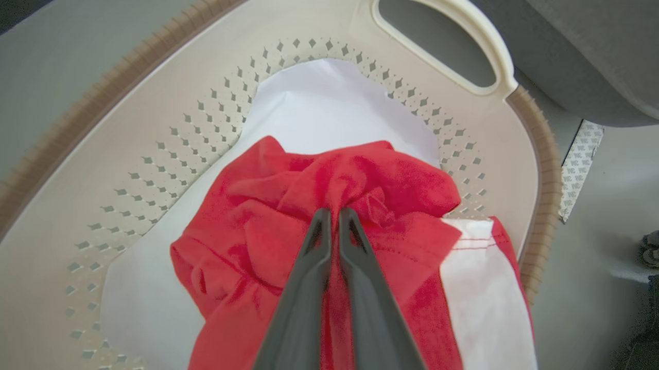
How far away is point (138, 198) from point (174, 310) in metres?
0.084

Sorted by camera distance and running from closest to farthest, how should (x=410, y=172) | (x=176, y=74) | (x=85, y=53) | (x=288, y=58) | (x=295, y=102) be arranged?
(x=410, y=172) < (x=176, y=74) < (x=288, y=58) < (x=295, y=102) < (x=85, y=53)

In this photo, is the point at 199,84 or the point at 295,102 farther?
the point at 295,102

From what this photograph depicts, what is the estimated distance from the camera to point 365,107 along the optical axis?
0.226 meters

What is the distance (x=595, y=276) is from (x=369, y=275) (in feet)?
1.385

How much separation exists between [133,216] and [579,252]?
1.605 feet

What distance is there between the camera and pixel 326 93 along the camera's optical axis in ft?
0.729

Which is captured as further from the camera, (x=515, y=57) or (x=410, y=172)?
(x=515, y=57)

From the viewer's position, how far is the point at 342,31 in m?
0.179

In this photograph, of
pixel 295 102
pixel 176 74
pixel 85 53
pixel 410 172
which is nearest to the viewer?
pixel 410 172

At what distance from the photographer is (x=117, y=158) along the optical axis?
0.136 meters

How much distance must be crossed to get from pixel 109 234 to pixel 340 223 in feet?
0.513

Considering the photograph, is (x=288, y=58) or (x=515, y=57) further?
(x=515, y=57)

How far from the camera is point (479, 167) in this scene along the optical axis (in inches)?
7.58

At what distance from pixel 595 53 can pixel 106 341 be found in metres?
0.479

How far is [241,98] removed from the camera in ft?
0.665

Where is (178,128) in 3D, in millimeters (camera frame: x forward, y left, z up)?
(165, 102, 46)

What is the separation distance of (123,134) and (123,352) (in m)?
0.140

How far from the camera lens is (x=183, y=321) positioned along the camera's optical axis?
177 mm

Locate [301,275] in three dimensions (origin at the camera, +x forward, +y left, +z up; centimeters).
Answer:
(7.3, 0.8, -2.3)

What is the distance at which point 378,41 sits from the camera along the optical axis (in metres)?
0.179

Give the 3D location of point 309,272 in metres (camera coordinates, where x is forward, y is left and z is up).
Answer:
(0.074, 0.006, -0.023)

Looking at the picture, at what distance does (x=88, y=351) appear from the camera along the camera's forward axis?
0.138 meters
